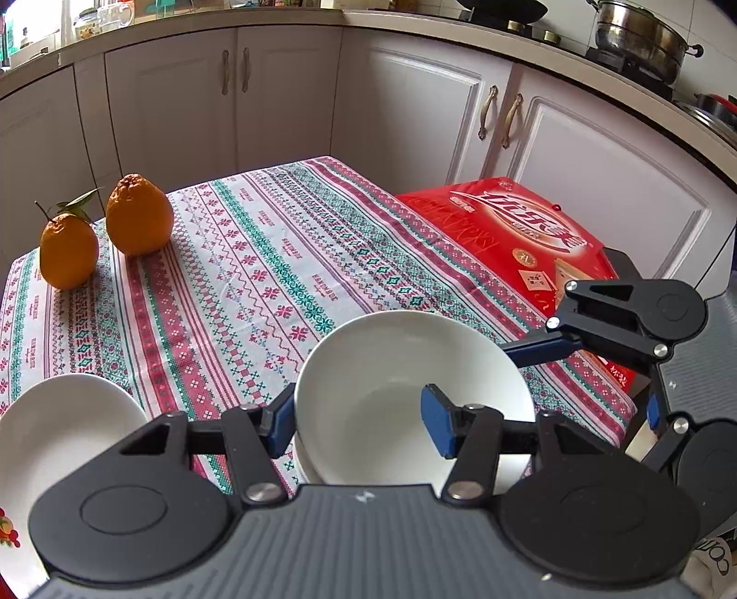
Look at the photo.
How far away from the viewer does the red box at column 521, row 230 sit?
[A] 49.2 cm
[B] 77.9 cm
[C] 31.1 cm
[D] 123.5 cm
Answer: [A] 49.2 cm
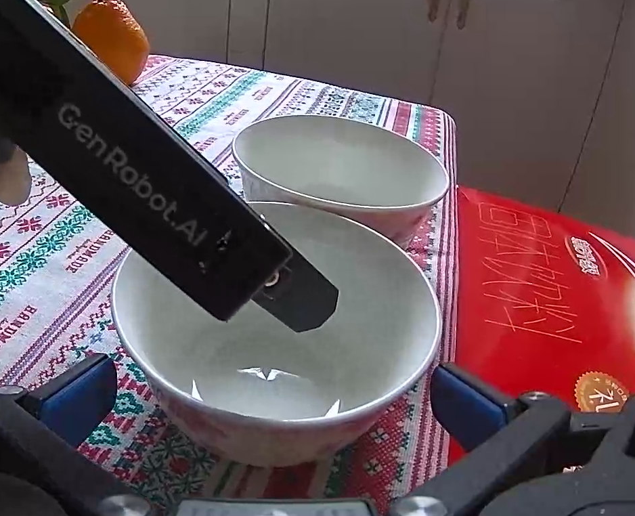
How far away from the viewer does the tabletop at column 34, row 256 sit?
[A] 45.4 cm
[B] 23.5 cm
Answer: [B] 23.5 cm
